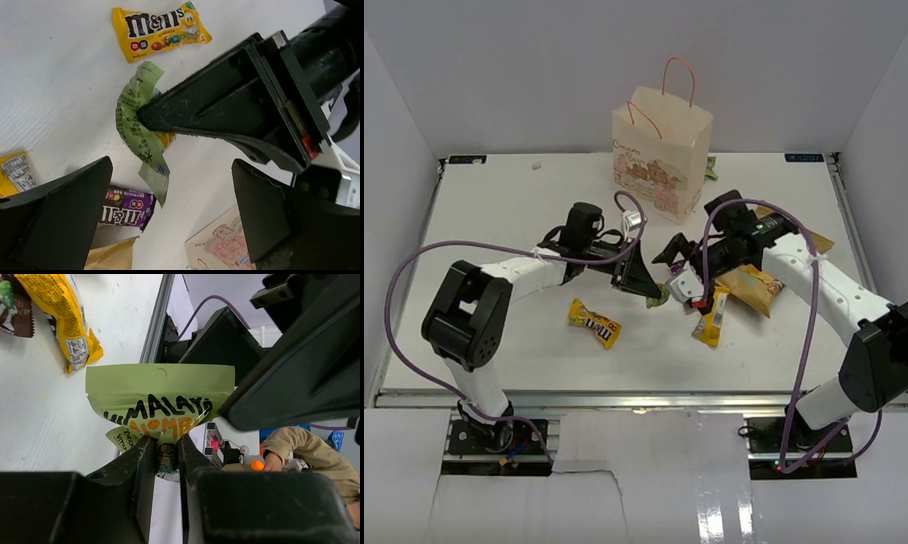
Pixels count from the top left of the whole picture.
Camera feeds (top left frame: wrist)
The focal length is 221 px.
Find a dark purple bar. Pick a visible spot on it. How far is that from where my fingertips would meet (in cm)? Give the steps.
Where the fingertips would meet: at (170, 162), depth: about 14.9 cm
Dark purple bar: at (127, 206), depth: about 30.4 cm
Forward = object depth - fingertip depth = 30.4 - 14.9 = 15.5 cm
Right of the fingertips: about -6.7 cm
Down from the fingertips: about 7.7 cm
Distance = sqrt(forward^2 + right^2 + down^2) = sqrt(15.5^2 + (-6.7)^2 + 7.7^2) = 18.6 cm
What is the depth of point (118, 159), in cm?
30.6
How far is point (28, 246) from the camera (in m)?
0.068
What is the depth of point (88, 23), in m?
0.256
